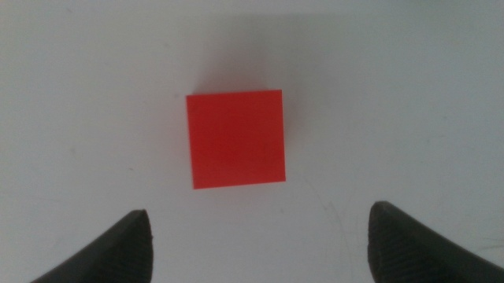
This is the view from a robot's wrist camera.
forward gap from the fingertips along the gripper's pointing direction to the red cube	0.069 m
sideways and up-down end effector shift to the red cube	left: 0.013 m / up: 0.006 m
